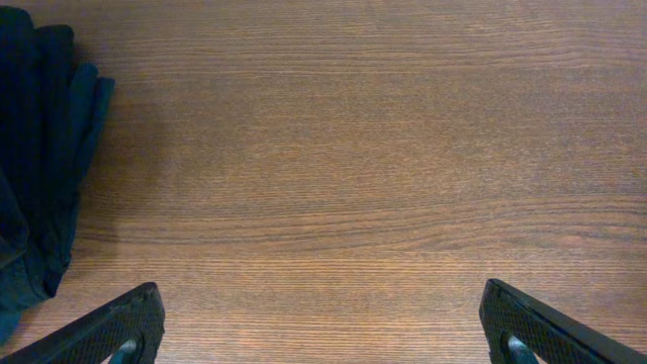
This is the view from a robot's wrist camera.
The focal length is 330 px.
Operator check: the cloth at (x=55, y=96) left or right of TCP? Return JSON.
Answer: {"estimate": "left"}
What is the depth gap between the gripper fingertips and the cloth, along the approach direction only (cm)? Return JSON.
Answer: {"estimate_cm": 21.2}
